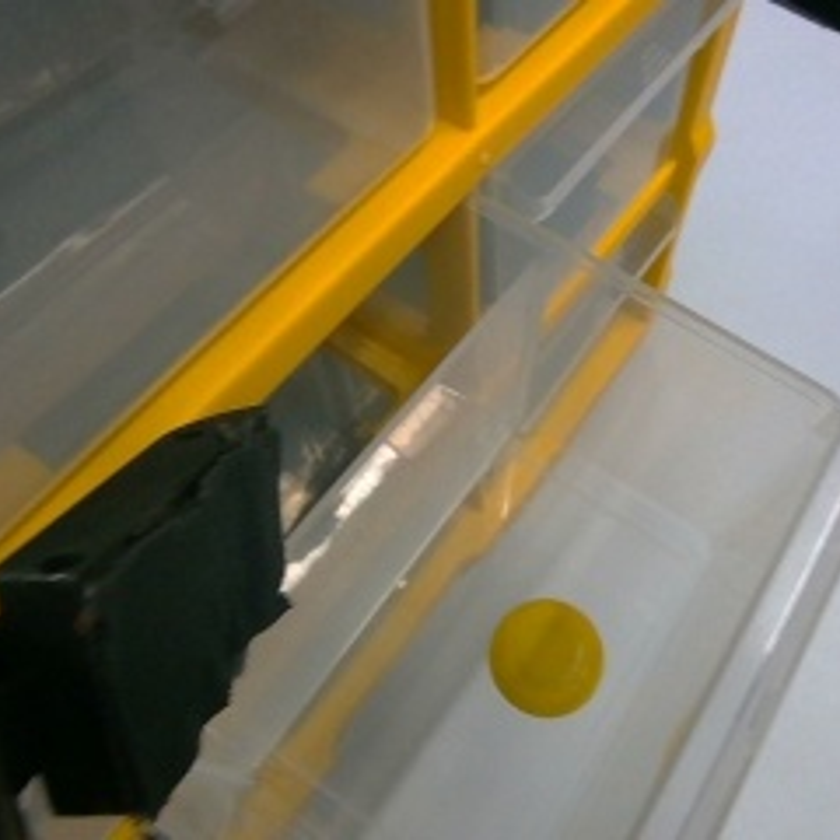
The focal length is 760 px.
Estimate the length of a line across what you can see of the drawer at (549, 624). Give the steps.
True span ~ 7.9 cm
Edge pixels: (313, 509), (760, 727)
Span in the image = sqrt((760 - 313)**2 + (727 - 509)**2) = 497 px
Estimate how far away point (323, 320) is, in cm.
13.1
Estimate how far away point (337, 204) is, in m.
0.127
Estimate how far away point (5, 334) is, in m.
0.089
